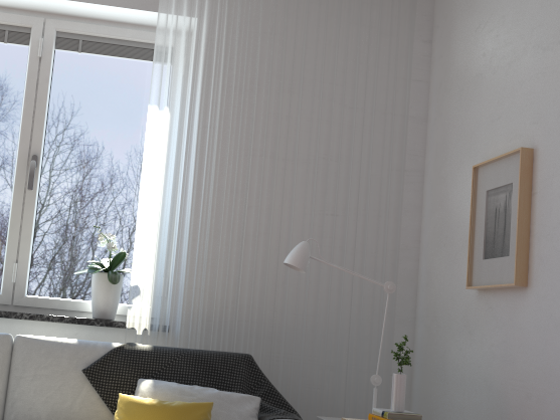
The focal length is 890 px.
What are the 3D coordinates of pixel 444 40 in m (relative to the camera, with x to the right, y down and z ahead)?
(0.81, -0.83, 4.46)

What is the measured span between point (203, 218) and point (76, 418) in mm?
1107

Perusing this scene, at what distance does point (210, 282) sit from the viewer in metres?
4.15

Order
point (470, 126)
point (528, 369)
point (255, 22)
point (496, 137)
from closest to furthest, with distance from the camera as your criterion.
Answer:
point (528, 369) < point (496, 137) < point (470, 126) < point (255, 22)

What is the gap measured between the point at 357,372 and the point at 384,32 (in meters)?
1.68

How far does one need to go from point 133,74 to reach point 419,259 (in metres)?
1.72

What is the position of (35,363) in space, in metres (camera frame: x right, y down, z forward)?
(-1.02, 0.64, 3.67)

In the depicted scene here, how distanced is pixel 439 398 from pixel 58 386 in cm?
168

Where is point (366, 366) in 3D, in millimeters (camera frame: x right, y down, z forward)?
(408, 743, 4269)

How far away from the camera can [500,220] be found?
11.7 ft

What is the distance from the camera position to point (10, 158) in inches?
171

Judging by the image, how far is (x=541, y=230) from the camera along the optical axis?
10.9 ft

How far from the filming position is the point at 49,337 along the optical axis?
3.77 m

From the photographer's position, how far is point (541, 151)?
3386mm

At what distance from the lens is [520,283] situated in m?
3.37

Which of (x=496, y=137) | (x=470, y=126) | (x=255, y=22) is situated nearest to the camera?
(x=496, y=137)

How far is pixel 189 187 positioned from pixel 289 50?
2.77 feet

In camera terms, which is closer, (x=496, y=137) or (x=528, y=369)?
(x=528, y=369)

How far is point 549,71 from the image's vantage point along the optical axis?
3.39 metres

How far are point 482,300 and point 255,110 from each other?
141cm

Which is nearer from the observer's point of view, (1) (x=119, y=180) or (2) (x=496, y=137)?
(2) (x=496, y=137)

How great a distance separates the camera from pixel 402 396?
335 cm
